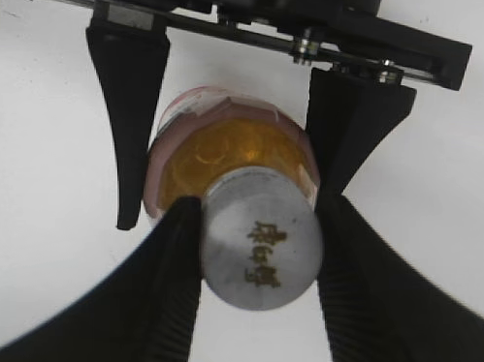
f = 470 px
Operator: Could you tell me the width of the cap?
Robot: 0.027 meters.
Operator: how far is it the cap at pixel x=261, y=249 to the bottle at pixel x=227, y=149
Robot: 0.048 meters.
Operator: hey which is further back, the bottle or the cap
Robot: The bottle.
